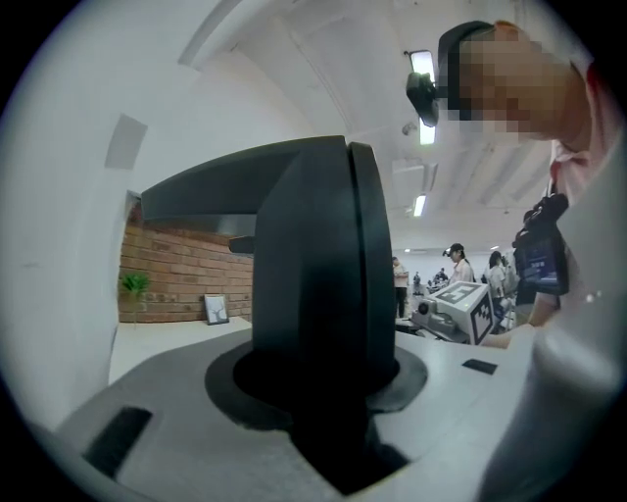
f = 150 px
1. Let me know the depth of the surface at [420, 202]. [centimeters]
297 centimeters
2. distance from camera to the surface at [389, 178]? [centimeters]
261 centimeters
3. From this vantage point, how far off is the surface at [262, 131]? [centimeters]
105 centimeters
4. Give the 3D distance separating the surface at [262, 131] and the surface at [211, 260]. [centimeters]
114 centimeters
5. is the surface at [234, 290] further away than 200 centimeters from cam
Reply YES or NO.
NO
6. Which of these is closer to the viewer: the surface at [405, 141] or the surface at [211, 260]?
the surface at [211, 260]
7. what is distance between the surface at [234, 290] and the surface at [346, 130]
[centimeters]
241 centimeters
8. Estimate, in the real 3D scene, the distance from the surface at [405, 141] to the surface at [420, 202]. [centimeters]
180 centimeters
